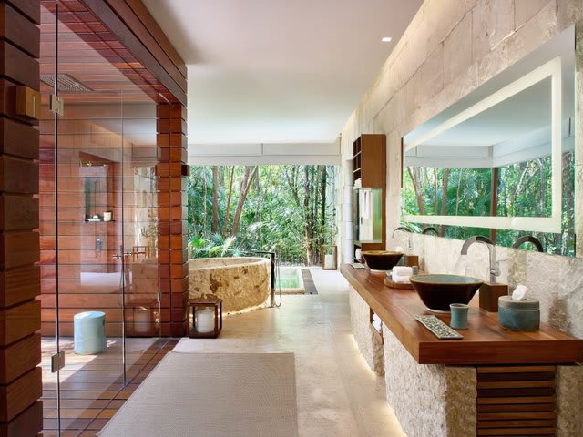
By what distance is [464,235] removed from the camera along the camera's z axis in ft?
9.60

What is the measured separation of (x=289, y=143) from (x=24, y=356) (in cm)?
889

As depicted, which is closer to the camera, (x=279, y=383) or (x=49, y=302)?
(x=49, y=302)

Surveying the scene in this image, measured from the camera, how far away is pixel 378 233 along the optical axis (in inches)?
213

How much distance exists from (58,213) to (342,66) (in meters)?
3.32

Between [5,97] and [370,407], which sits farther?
[370,407]

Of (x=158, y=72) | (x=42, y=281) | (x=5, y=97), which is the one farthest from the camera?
(x=158, y=72)

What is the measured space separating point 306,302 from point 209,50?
390cm

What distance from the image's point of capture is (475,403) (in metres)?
1.80

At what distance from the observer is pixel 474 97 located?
2765mm

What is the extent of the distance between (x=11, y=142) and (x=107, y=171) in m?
1.47

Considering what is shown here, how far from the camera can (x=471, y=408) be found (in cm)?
180

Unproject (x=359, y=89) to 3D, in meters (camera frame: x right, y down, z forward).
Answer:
(0.82, -1.55, 5.72)

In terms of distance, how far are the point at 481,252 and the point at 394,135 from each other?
228cm

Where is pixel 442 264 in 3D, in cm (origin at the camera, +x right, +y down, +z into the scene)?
(107, 33, 338)

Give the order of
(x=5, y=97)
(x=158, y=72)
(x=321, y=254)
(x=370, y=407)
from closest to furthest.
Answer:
(x=5, y=97) → (x=370, y=407) → (x=158, y=72) → (x=321, y=254)

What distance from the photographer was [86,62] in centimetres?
277

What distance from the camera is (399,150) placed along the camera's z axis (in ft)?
14.9

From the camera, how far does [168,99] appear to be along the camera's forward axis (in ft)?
14.7

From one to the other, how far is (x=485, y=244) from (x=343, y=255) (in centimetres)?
721

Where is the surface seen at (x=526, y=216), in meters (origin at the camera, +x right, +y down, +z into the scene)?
(1.07, -0.01, 2.17)

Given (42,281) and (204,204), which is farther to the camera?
(204,204)

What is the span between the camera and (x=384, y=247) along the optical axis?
5225 mm
